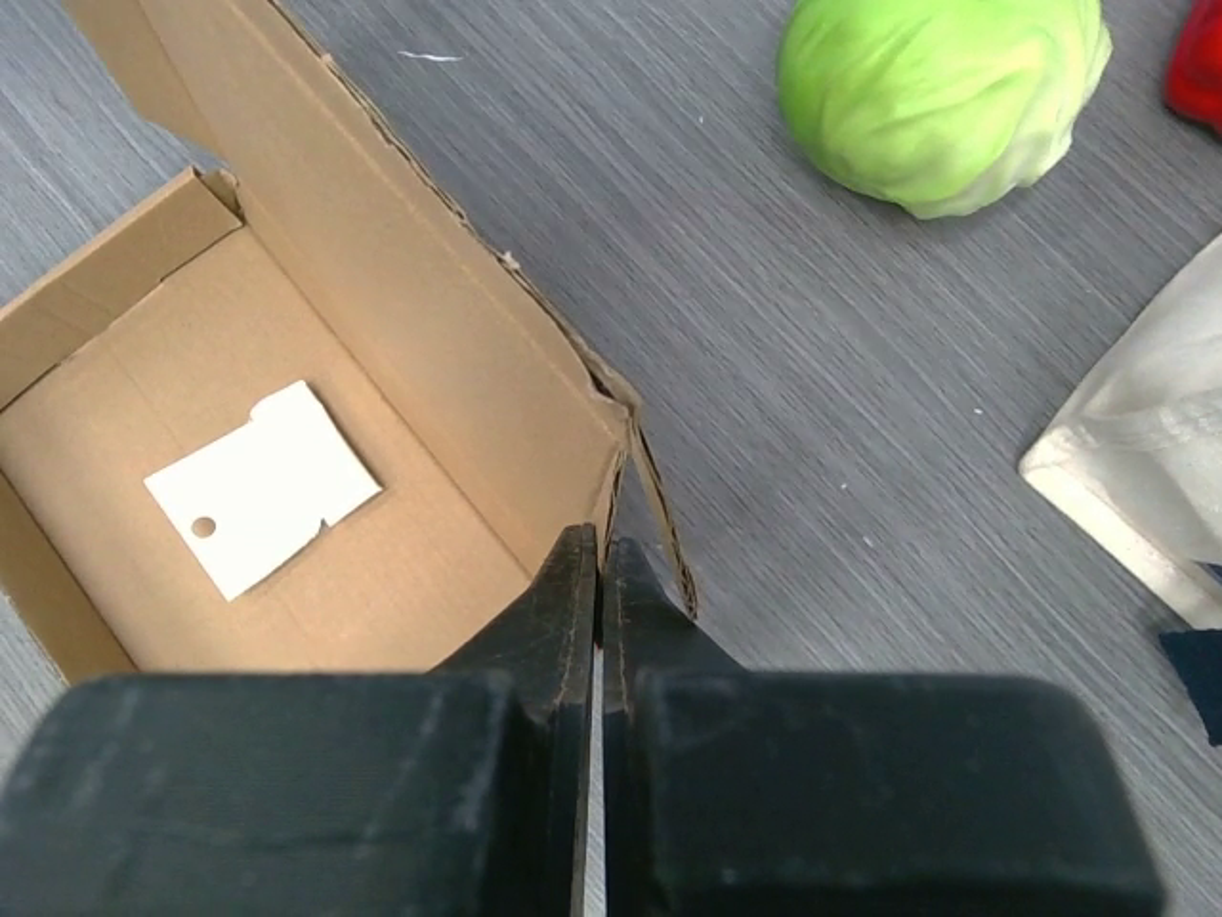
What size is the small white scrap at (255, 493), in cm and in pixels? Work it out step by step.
Physical size ≈ 6.5 cm
Endpoints: (186, 542), (340, 435)
Size in the image = sqrt((340 - 186)^2 + (542 - 435)^2) = 188 px
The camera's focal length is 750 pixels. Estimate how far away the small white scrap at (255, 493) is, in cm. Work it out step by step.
Distance from the camera = focal length * physical size / size in the image = 750 * 6.5 / 188 = 25.9 cm
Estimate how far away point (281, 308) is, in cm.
27.7
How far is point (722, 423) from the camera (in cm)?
27.6
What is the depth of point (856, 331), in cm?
28.0
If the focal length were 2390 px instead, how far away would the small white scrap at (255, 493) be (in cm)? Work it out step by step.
Distance from the camera = focal length * physical size / size in the image = 2390 * 6.5 / 188 = 82.6 cm
